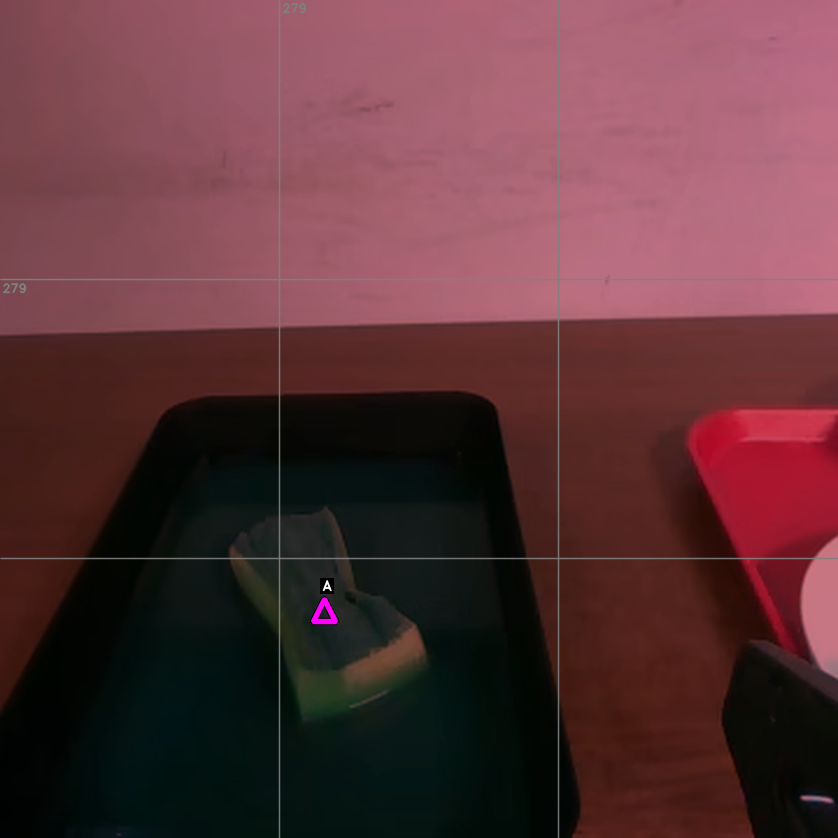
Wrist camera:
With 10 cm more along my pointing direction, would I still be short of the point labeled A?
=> yes
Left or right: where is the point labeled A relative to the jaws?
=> Going by the photo, left.
